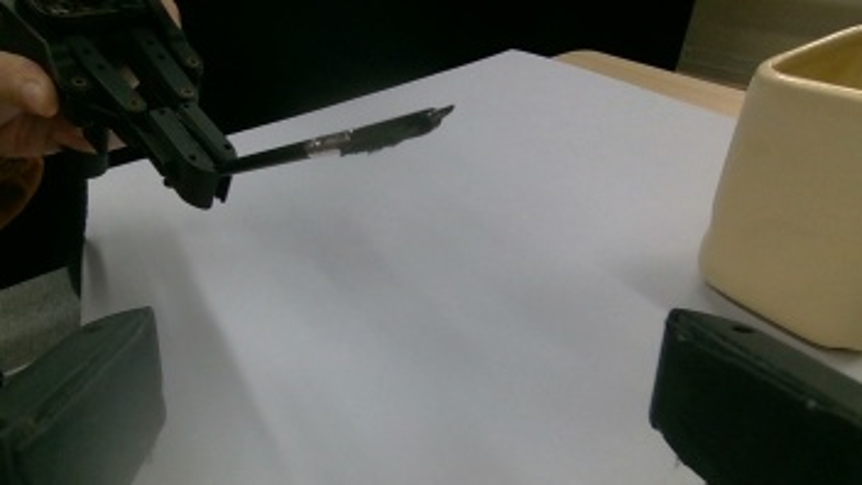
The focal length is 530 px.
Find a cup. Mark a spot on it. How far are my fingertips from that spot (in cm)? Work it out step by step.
Where the fingertips would meet: at (401, 323), depth: about 11.2 cm
Cup: at (809, 197), depth: about 20.8 cm
Ahead = object depth - fingertip depth = 20.8 - 11.2 = 9.6 cm
Right of the fingertips: about 16.8 cm
Down from the fingertips: about -4.4 cm
Distance = sqrt(ahead^2 + right^2 + down^2) = sqrt(9.6^2 + 16.8^2 + (-4.4)^2) = 19.8 cm
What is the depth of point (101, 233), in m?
0.43
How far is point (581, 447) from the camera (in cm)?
21.8
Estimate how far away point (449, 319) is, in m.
0.29
